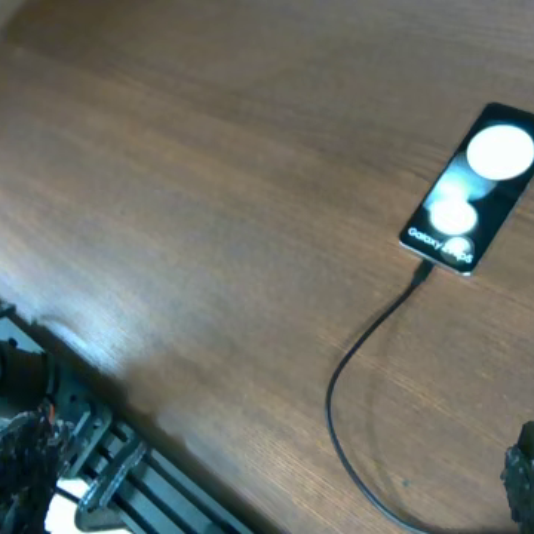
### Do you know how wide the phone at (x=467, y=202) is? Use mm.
about 69 millimetres

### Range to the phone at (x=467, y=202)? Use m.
about 0.421 metres

